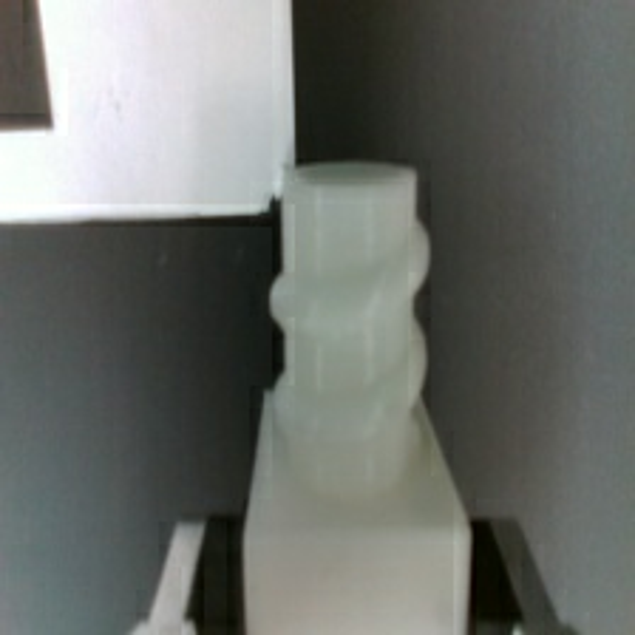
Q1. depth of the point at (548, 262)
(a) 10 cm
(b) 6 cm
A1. (a)

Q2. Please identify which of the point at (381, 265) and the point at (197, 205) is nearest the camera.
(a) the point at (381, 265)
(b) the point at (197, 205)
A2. (a)

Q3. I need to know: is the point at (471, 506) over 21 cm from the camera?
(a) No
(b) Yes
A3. (a)

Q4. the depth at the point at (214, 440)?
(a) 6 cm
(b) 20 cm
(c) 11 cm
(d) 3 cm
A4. (c)

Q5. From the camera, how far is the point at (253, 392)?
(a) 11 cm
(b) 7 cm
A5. (a)

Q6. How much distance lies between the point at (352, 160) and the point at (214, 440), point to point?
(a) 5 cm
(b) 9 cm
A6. (a)

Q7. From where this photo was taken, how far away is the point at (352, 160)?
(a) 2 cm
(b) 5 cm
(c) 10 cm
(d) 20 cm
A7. (c)

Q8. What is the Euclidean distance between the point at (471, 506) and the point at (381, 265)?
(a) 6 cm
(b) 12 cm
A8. (a)

